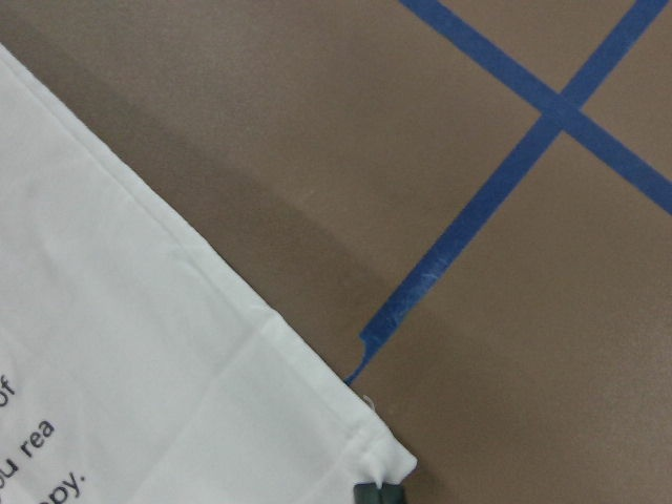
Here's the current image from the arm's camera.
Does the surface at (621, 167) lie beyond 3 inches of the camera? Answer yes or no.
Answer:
Yes.
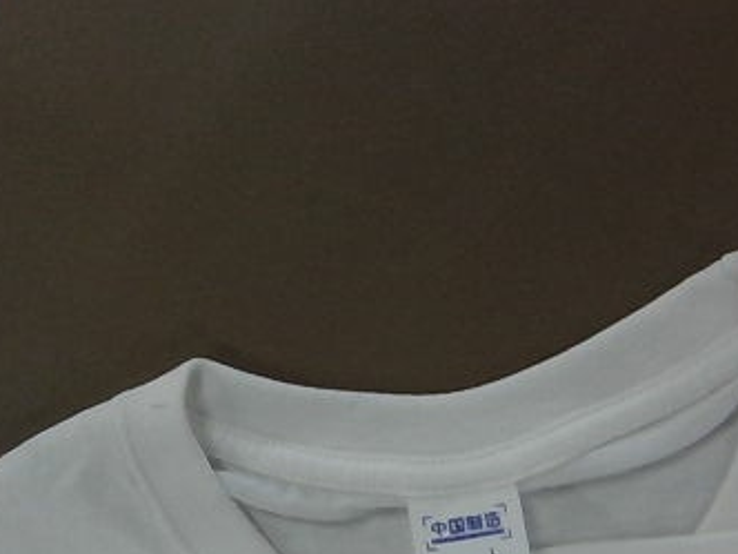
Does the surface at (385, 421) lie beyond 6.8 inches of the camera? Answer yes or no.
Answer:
Yes.
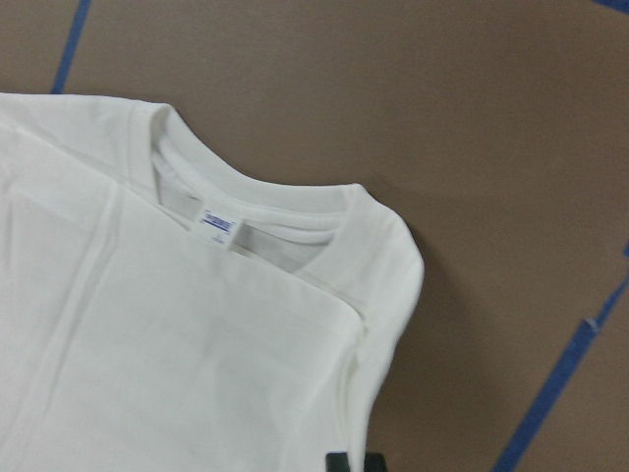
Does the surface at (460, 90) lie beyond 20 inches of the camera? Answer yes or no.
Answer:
No.
